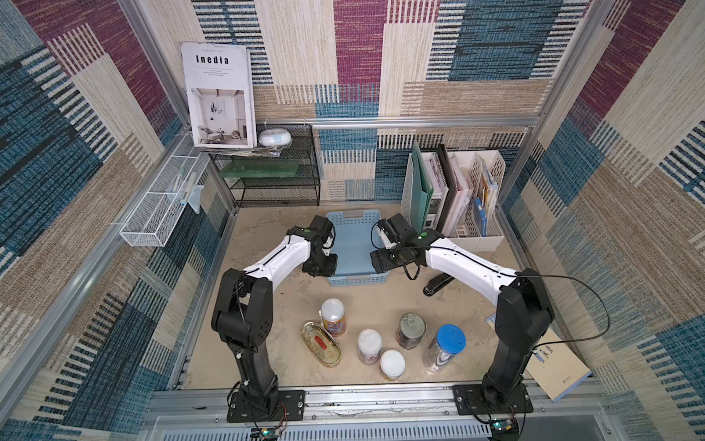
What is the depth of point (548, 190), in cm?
96.0
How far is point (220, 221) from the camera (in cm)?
118.0
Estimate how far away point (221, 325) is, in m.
0.505
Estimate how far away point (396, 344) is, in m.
0.853
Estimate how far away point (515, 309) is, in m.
0.471
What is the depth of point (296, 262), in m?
0.628
